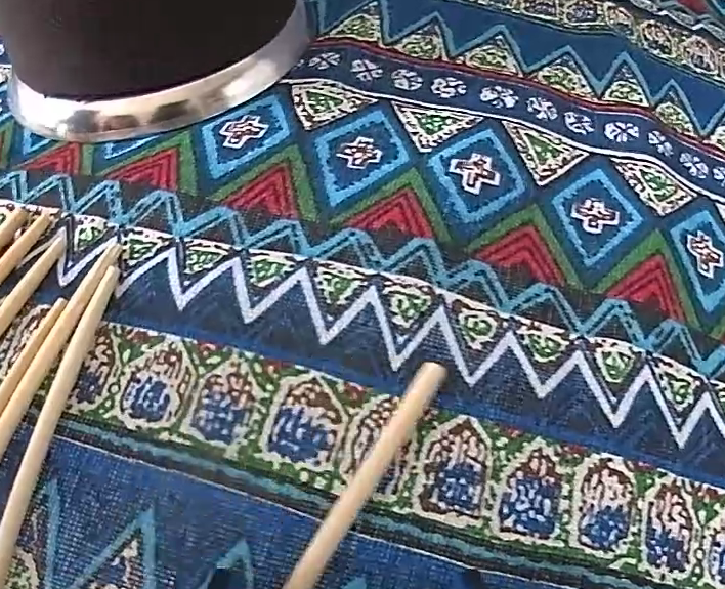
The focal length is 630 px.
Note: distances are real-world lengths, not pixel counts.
Give an estimate of the distance between pixel (655, 11) and pixel (275, 314). around 234 mm
Of pixel (249, 291) and pixel (310, 570), which one is farther from the camera? pixel (249, 291)
nearer the camera? pixel (283, 69) or pixel (275, 314) pixel (275, 314)
What's the camera depth reading for pixel (655, 11)? around 252 mm
Pixel (25, 391) is how far from pixel (249, 291)? around 61 mm
I'd like the distance from the camera to pixel (25, 391). around 138 mm
the depth at pixel (399, 486)? around 131 mm
